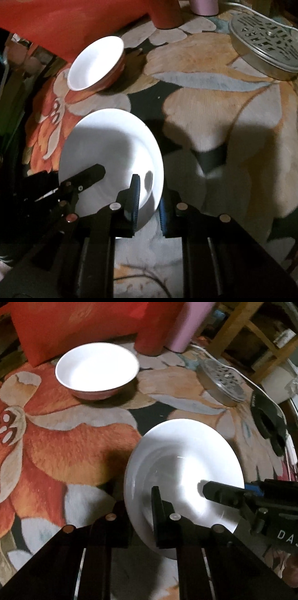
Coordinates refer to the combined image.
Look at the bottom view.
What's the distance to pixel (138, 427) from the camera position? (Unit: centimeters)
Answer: 18.8 cm
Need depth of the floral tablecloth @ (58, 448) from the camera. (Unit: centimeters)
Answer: 14.5 cm
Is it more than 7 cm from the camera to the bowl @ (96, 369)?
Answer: yes
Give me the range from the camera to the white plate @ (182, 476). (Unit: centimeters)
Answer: 14.1 cm
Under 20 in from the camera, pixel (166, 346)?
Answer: yes
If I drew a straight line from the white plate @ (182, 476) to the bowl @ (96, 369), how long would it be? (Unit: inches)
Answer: 7.5 in
